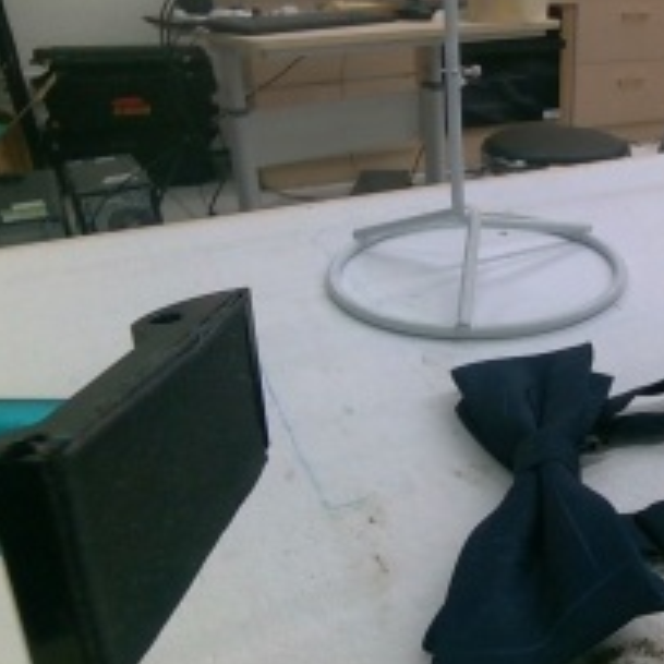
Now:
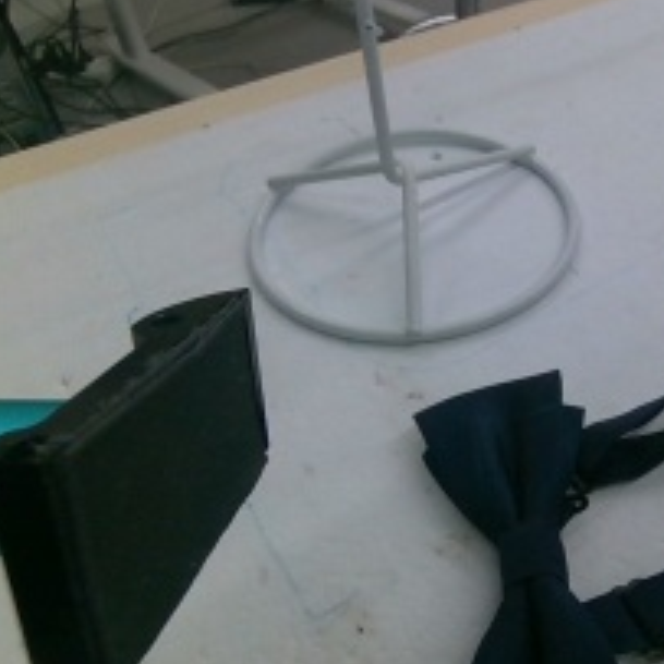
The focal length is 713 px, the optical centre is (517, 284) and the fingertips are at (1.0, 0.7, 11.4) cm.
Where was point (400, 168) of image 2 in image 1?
[468, 210]
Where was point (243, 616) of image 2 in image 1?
[264, 500]
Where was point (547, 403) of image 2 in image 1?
[577, 368]
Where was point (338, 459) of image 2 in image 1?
[376, 406]
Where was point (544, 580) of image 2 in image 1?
[553, 464]
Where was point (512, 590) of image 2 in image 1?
[522, 476]
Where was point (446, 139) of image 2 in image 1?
[513, 220]
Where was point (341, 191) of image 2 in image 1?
[416, 247]
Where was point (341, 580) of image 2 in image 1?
[361, 484]
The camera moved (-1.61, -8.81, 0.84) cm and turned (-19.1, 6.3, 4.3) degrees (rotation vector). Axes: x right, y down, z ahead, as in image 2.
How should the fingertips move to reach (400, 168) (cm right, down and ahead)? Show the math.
In image 1: (468, 210)
Lens distortion: small
Corrected for the turn = (468, 210) rotated by (19.1, -6.3, -4.3) degrees = (363, -44)
Shift in y = -44 − 168 = -212 px
Pixels from centre = -44 − 284 = -328 px
Depth = (focal length × move down − pixels from centre × move ahead) ÷ shift = (713 × (-8.81) − (-328) × 0.84) ÷ (-212) = (-6281.53 − (-275.52)) ÷ (-212) = -6006.01 ÷ (-212) = 28.3 cm
Right of the camera = (x − centre x) × depth ÷ focal length = (400 − 517) × 28.3 ÷ 713 = -4.6 cm
Down from the camera = (y − centre y) × depth ÷ focal length = (168 − 284) × 28.3 ÷ 713 = -4.6 cm
From the fingertips = (right, down, depth) − fingertips = (-4.6, -4.6, 28.3) − (1.0, 0.7, 11.4) = (-5.6, -5.3, 16.9) cm
Between the fingers? no
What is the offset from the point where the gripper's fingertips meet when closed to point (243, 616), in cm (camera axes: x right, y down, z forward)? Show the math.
In image 1: (264, 500)
Lens distortion: small
Corrected for the turn = (264, 500) rotated by (19.1, -6.3, -4.3) degrees = (194, 281)
Shift in y = 281 − 616 = -335 px
Pixels from centre = 281 − 284 = -3 px
Depth = (focal length × move down − pixels from centre × move ahead) ÷ shift = (713 × (-8.81) − (-3) × 0.84) ÷ (-335) = (-6281.53 − (-2.52)) ÷ (-335) = -6279.01 ÷ (-335) = 18.7 cm
Right of the camera = (x − centre x) × depth ÷ focal length = (243 − 517) × 18.7 ÷ 713 = -7.2 cm
Down from the camera = (y − centre y) × depth ÷ focal length = (616 − 284) × 18.7 ÷ 713 = 8.7 cm
From the fingertips = (right, down, depth) − fingertips = (-7.2, 8.7, 18.7) − (1.0, 0.7, 11.4) = (-8.2, 8.0, 7.3) cm
Between the fingers? no
